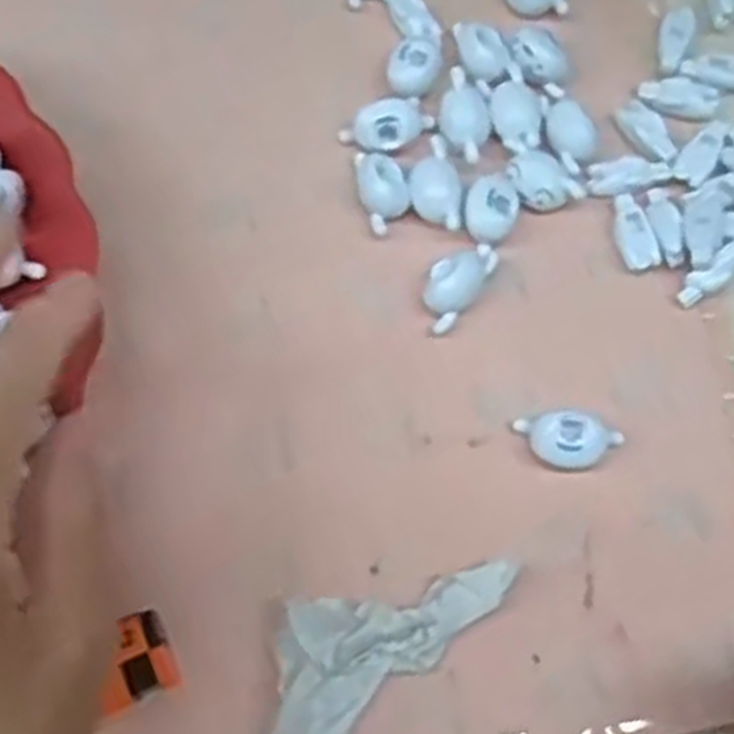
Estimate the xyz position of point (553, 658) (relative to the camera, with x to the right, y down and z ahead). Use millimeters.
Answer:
(56, 87, 311)

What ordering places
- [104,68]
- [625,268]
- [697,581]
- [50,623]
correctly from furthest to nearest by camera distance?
[104,68] > [625,268] > [697,581] > [50,623]

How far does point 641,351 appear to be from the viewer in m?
0.345

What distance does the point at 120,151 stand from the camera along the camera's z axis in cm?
37.9

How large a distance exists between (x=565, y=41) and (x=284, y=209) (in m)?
0.127

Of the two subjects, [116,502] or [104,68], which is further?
[104,68]

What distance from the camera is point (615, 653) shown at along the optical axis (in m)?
0.311

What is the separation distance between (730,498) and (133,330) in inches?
8.03

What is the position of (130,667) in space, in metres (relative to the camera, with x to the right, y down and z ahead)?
(-0.067, 0.086, 0.305)

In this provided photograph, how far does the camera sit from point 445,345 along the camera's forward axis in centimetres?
34.6

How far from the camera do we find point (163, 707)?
311mm

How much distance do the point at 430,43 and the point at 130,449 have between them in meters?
0.180

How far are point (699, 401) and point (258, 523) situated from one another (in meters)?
0.149

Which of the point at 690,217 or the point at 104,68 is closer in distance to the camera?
the point at 690,217

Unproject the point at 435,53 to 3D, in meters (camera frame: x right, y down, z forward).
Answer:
(0.025, -0.115, 0.375)

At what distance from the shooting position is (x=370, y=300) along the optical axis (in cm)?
35.3

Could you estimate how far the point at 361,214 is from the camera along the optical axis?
36.4 centimetres

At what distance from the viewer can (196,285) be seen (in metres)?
0.361

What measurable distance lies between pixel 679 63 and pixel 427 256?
122 mm

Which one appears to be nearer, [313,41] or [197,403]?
[197,403]

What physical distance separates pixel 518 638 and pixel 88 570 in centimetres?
13.6

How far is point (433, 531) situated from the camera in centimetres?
32.6

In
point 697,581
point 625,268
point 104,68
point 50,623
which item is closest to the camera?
point 50,623
